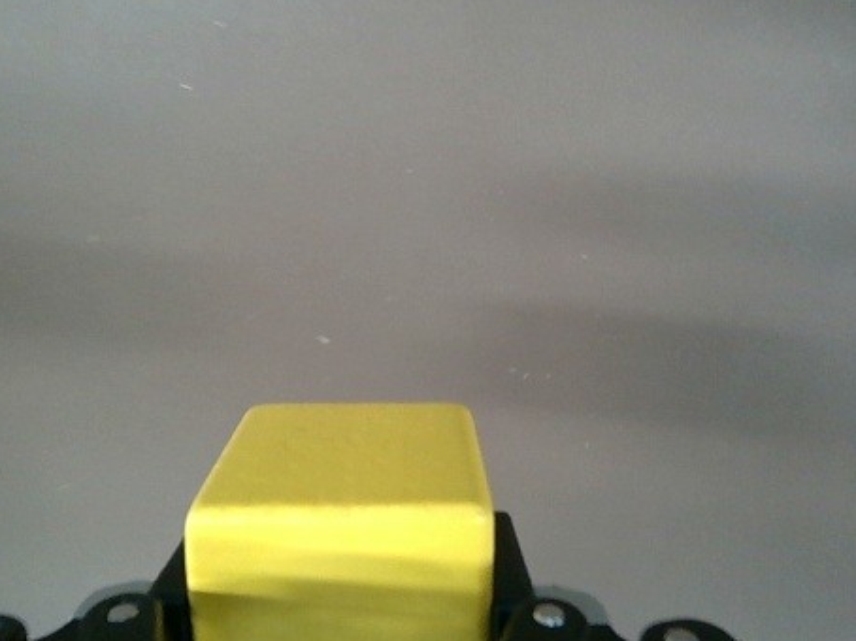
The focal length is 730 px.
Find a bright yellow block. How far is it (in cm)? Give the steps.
Position in the image: (338, 523)
Endpoints: (187, 569), (491, 569)
Apparent span = 491 - 187 = 304 px
True span: about 4.9 cm
Depth = focal length * true span / apparent span = 730 * 4.9 / 304 = 11.8 cm
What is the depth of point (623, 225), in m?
0.36
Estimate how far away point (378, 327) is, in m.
0.39
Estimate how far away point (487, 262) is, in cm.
37.0
